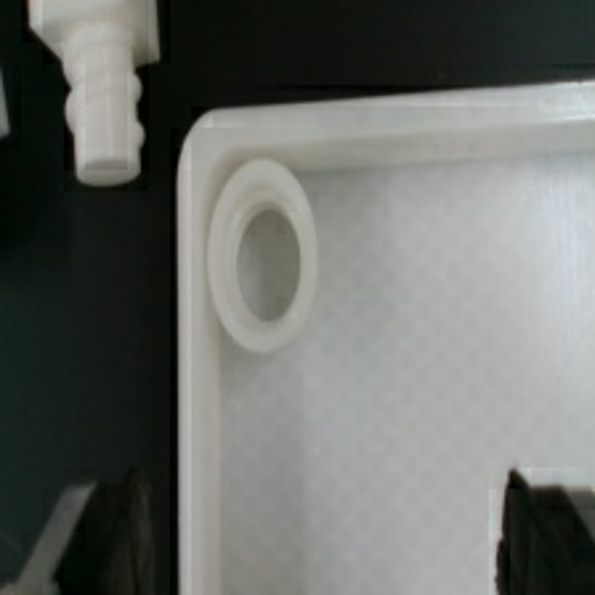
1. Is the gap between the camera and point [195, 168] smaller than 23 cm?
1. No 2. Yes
2
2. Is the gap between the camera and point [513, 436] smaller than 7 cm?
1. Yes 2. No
2
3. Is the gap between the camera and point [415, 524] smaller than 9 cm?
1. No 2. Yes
1
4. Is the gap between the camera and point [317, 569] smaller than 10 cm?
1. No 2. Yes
1
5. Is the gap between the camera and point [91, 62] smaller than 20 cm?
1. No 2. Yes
2
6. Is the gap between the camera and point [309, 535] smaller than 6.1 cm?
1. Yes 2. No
2
